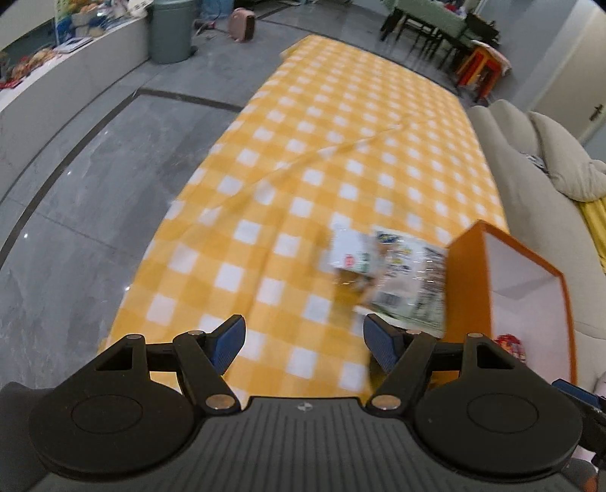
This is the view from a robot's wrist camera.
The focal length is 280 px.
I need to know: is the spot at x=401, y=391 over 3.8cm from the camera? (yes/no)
yes

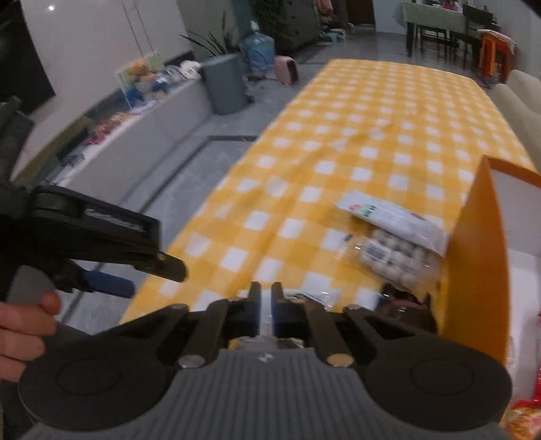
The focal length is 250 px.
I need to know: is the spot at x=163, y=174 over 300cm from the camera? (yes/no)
no

